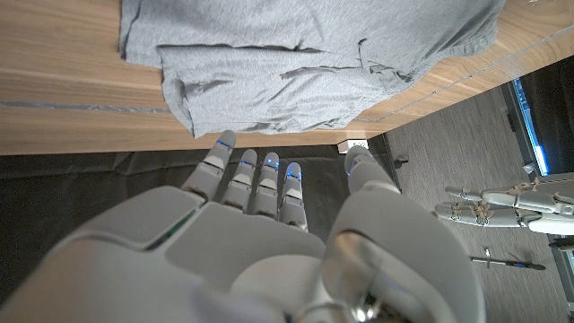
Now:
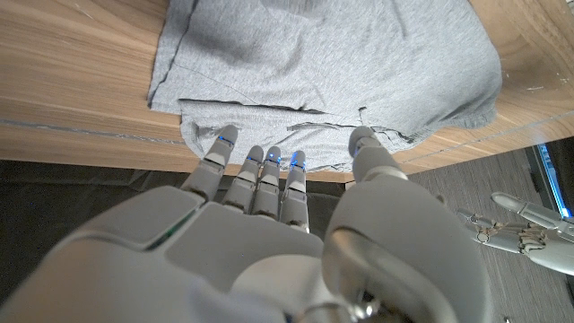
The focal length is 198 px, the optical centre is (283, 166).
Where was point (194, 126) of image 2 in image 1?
[178, 85]
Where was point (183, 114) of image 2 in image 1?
[164, 67]
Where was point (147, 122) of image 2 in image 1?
[123, 85]
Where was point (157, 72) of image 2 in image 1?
[127, 4]
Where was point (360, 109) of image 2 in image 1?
[360, 43]
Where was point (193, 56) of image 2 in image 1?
out of view
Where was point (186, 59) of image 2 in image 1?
out of view
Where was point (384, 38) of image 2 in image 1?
out of view
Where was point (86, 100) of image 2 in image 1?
[42, 58]
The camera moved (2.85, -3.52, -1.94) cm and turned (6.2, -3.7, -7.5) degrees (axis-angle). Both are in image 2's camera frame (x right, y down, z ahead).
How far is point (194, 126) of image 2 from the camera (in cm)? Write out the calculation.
Match in image 1: (178, 85)
Lens distortion: small, but non-square pixels can throw off triangulation
Estimated depth ~ 32.8 cm
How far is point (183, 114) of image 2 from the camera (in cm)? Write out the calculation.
Match in image 1: (164, 67)
Lens distortion: small, but non-square pixels can throw off triangulation
Estimated depth ~ 29.8 cm
